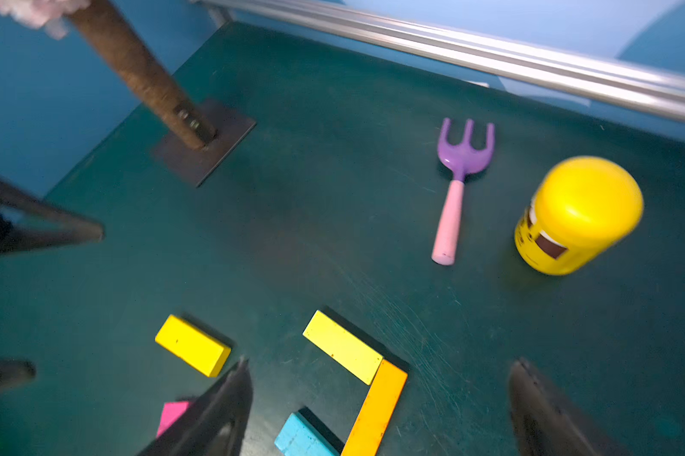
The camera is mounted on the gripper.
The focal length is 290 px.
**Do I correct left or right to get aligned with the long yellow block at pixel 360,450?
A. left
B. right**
A

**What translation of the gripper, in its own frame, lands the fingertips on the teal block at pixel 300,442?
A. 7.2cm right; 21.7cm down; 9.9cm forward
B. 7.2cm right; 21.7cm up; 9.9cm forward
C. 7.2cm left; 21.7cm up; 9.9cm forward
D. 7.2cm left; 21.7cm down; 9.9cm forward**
D

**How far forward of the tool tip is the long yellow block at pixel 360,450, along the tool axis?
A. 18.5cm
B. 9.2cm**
B

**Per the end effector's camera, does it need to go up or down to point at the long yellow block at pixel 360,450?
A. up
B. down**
B

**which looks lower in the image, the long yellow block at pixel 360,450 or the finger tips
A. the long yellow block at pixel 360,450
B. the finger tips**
A

